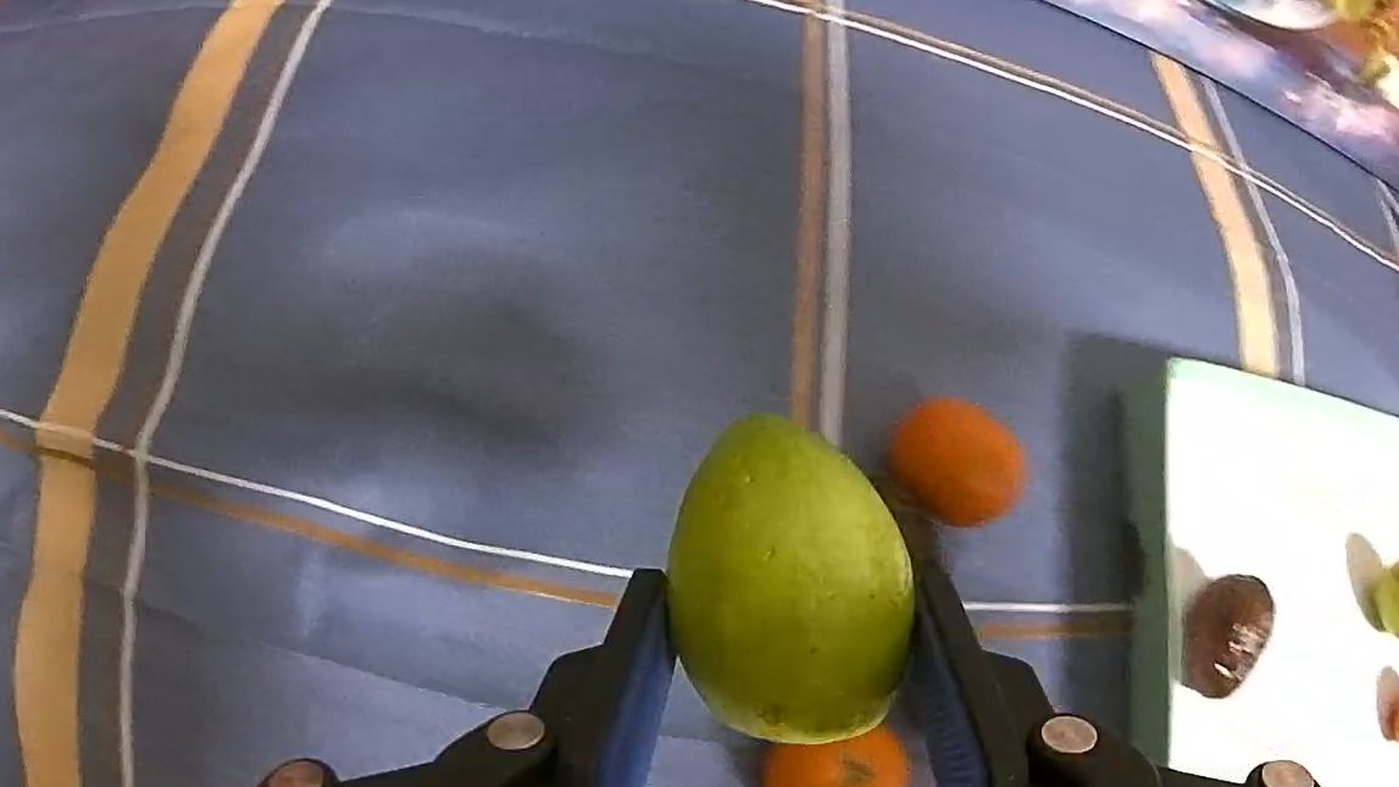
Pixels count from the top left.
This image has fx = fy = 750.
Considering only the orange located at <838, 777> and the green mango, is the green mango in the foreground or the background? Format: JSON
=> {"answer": "the foreground"}
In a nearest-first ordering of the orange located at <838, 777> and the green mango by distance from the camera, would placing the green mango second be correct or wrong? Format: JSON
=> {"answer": "wrong"}
